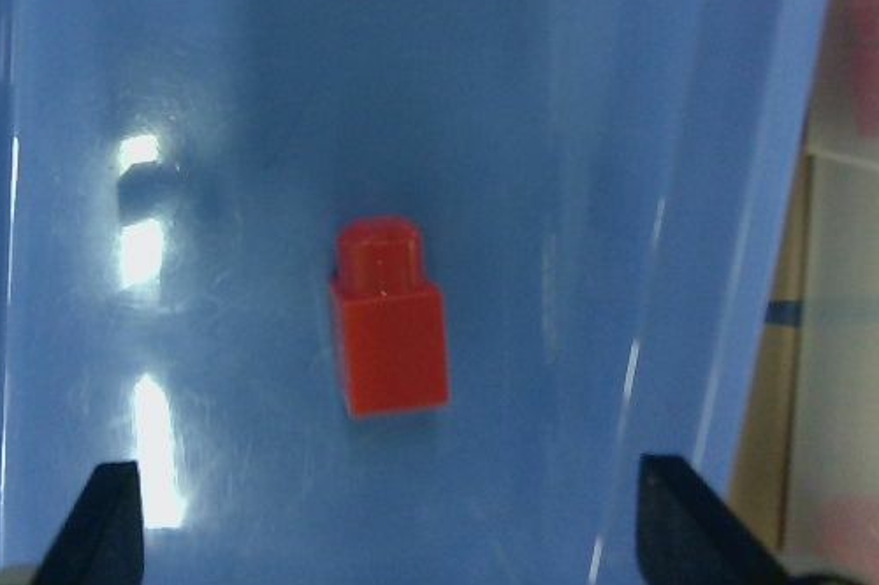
Width-wise, the small bright red plastic block located at x=391, y=341 comes in at 33 mm.
The distance of the shallow rectangular blue plastic tray located at x=194, y=21 from the small bright red plastic block located at x=391, y=341 is about 122 mm.
The small bright red plastic block located at x=391, y=341 has a depth from the camera of 256 mm.
